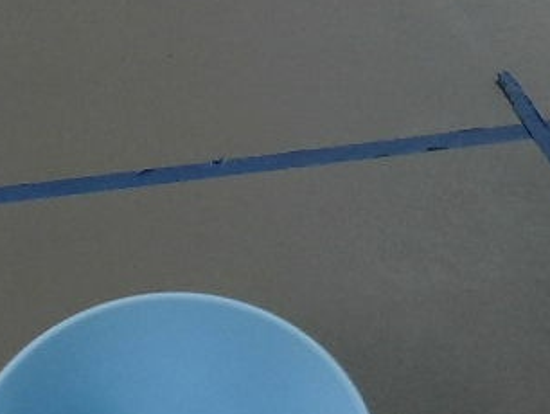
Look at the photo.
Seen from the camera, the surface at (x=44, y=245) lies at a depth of 12 in.
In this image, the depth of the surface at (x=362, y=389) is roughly 10 in.
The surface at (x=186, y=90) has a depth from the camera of 15 in.
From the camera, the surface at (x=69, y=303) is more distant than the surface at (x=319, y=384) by 4 in.
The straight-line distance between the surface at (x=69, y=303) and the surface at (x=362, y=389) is 4 in.
